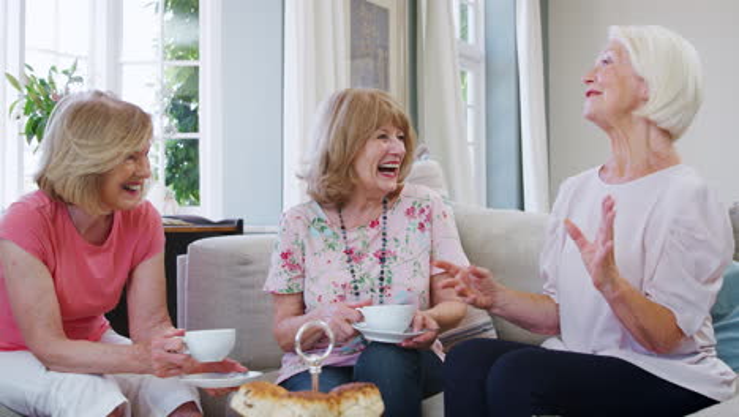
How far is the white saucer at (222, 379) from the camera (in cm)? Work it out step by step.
Endpoints: (180, 380), (262, 375)
Physical size ≈ 12.4 cm
Size in the image = √((262 - 180)² + (380 - 375)²) = 82 px
Focal length ≈ 820 px
Distance from the camera = focal length × physical size / size in the image = 820 × 12.4 / 82 = 124.0 cm
